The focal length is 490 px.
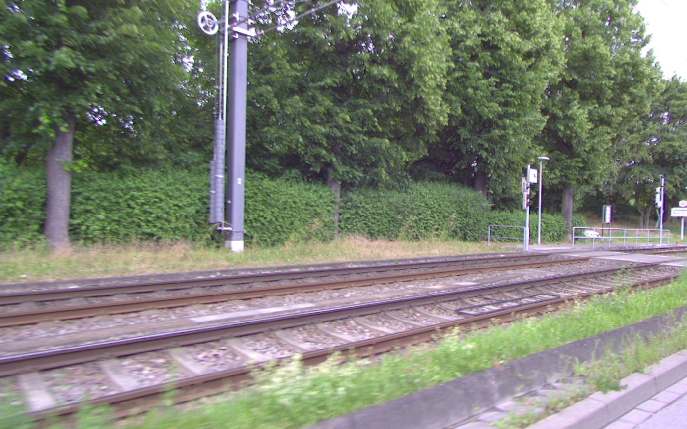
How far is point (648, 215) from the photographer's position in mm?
46175

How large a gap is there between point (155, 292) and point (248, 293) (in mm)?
1728

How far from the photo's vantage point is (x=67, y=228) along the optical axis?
1176 centimetres

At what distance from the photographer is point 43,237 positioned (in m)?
11.4

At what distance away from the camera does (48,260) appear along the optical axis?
9.77 meters

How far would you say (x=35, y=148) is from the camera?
37.3 feet

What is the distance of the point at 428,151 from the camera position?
2105 centimetres

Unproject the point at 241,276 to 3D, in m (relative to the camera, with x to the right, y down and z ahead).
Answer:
(-2.05, 1.20, 9.85)

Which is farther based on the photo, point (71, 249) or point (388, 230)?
point (388, 230)

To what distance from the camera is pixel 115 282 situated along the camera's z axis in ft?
29.7

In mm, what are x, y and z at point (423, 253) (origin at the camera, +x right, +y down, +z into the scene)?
(2511, 1179, 15241)

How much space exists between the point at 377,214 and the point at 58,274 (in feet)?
34.0

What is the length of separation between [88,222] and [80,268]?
2618 mm

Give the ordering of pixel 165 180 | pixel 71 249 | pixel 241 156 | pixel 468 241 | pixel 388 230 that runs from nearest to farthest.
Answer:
pixel 71 249, pixel 165 180, pixel 241 156, pixel 388 230, pixel 468 241

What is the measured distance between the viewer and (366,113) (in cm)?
1572

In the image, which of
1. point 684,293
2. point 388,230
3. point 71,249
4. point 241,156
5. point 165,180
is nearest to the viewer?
point 684,293

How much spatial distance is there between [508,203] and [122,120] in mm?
17841

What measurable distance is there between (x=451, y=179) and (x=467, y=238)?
3.01 m

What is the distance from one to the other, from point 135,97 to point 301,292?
6.58 m

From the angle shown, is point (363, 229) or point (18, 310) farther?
point (363, 229)

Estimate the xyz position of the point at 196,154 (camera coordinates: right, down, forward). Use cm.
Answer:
(-429, -167, 1436)

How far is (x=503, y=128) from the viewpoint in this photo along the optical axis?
19.2 m

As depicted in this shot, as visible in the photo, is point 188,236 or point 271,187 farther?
point 271,187
